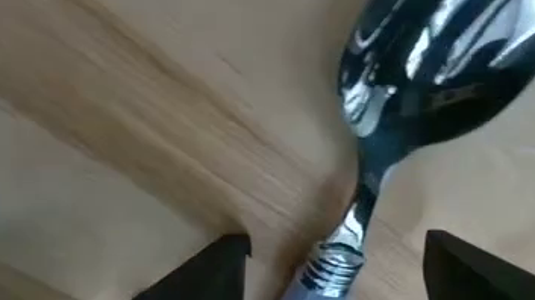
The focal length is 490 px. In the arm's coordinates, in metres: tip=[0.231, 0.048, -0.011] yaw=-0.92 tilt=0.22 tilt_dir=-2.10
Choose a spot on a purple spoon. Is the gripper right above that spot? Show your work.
Purple spoon: pixel (459, 15)
Where the gripper would land: (346, 254)
Offset right in the image ≈ 0.013 m
Offset up in the image ≈ 0.054 m
Image right, in the arm's axes = (cos(yaw), sin(yaw)) = (cos(-0.92), sin(-0.92)) = (0.606, -0.796)
Image up, in the arm's axes = (-sin(yaw), cos(yaw)) = (0.796, 0.606)
Move = offset right × image right + offset up × image up = 0.013 × (0.606, -0.796) + 0.054 × (0.796, 0.606) = (0.051, 0.022) m
New position = tip + move = (0.231, 0.048) + (0.051, 0.022) = (0.282, 0.070) m
Length of the move = √(0.051² + 0.022²) = 0.056 m
Lined up (within 0.02 m)? 0.056 ≥ 0.02, so no
